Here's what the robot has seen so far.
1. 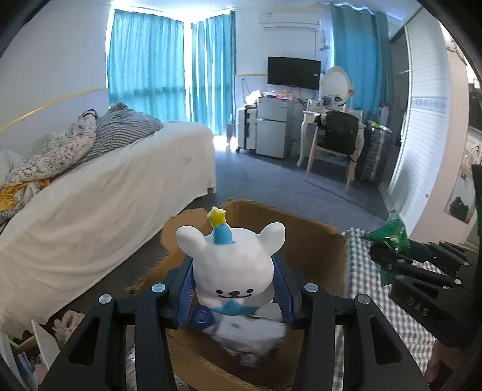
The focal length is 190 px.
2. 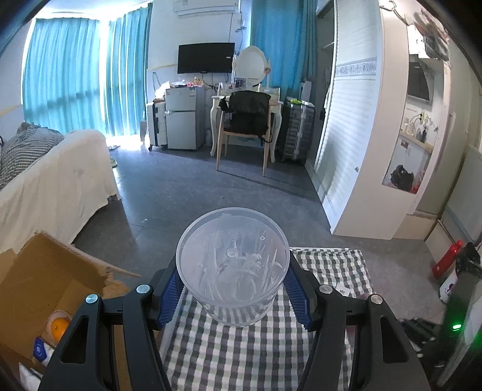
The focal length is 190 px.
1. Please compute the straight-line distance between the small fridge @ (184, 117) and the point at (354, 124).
roughly 1796 millimetres
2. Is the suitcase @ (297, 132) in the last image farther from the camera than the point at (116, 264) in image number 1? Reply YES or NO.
YES
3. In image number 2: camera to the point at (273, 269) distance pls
roughly 86 millimetres
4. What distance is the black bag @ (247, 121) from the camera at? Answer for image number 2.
roughly 1414 millimetres
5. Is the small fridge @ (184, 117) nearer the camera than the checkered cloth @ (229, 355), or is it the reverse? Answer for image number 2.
the checkered cloth
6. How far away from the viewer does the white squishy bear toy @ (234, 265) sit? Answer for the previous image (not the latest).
roughly 83 millimetres
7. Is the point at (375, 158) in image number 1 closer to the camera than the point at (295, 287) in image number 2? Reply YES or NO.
NO
